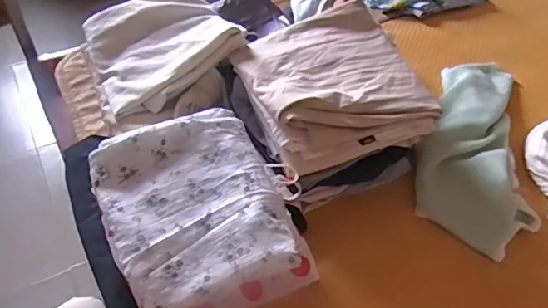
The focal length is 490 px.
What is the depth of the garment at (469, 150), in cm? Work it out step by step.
Opposite edges: (457, 65), (494, 261)
Physical span: about 30.6 cm
Span in the image = sqrt((494 - 457)^2 + (261 - 65)^2) = 199 px
Depth = focal length * physical span / span in the image = 490 * 30.6 / 199 = 75.3 cm
